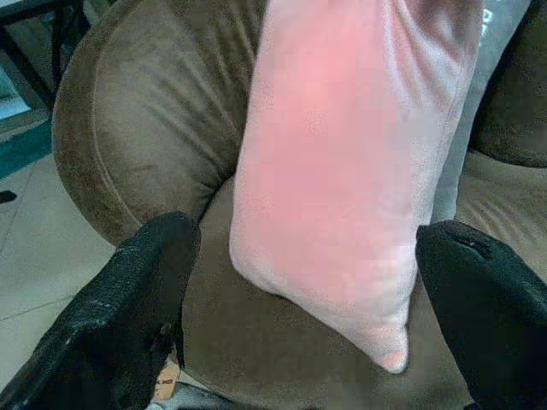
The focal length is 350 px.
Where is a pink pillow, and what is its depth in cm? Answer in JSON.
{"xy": [342, 171], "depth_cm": 34.2}
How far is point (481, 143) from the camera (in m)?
0.620
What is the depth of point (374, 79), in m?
0.309
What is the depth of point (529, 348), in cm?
6.3
